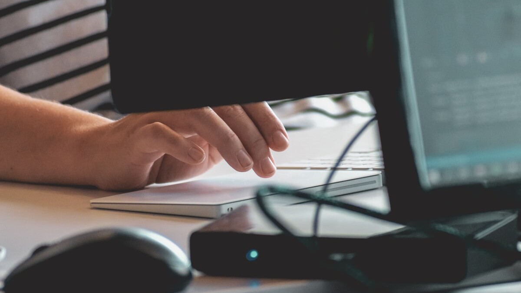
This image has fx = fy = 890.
- How far off is the white keyboard at (345, 163) from whoever took this picture? Reply in plain English.
- Seen from the camera, the white keyboard at (345, 163) lies at a depth of 0.857 meters.
